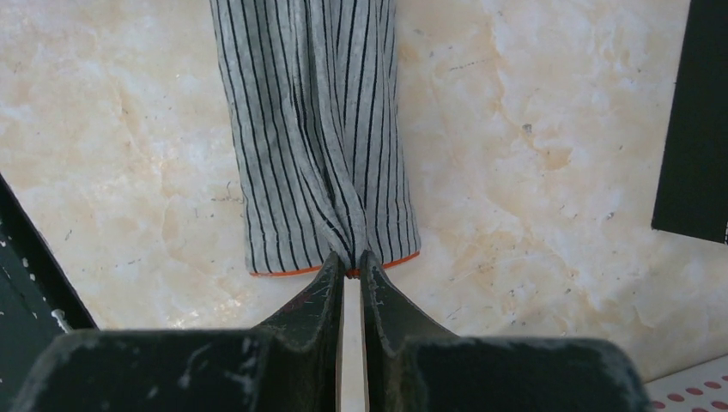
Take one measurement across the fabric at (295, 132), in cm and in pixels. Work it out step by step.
Real size: about 8.2 cm
Endpoints: (234, 139), (396, 121)
Size in pixels = sqrt((396 - 234)^2 + (139 - 121)^2) = 163 px
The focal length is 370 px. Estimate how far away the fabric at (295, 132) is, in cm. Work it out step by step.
Depth = focal length * real size / size in pixels = 370 * 8.2 / 163 = 18.6 cm
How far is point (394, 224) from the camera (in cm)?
19.1
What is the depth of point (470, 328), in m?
0.235
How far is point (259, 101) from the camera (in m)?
0.177
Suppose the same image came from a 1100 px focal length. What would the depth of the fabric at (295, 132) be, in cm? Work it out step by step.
Depth = focal length * real size / size in pixels = 1100 * 8.2 / 163 = 55.3 cm
